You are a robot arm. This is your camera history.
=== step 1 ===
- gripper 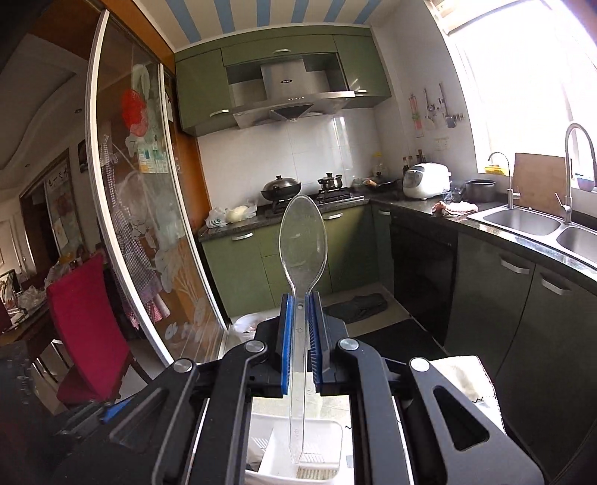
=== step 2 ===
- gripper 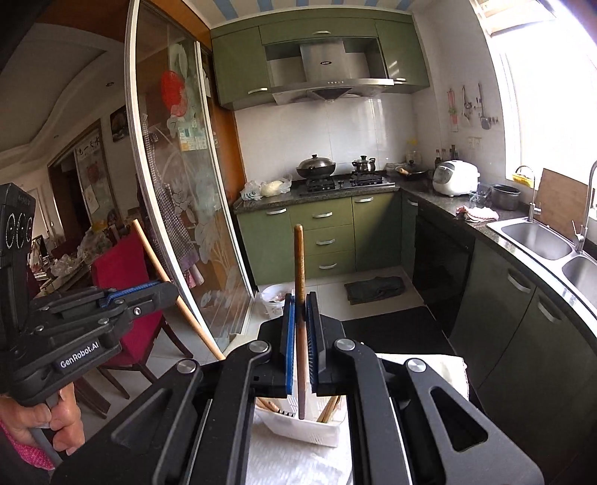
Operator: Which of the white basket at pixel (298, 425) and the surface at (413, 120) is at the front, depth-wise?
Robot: The white basket at pixel (298, 425).
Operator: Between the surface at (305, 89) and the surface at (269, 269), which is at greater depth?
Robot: The surface at (269, 269).
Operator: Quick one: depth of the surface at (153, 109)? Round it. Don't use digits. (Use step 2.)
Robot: Seventy-two centimetres.
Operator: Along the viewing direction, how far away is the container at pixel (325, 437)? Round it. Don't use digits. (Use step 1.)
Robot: Fourteen centimetres.
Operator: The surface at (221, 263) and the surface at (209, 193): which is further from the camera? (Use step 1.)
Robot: The surface at (209, 193).
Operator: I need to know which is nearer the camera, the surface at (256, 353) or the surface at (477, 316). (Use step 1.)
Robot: The surface at (256, 353).
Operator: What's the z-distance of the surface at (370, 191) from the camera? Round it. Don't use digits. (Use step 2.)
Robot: One hundred fifty-six centimetres.
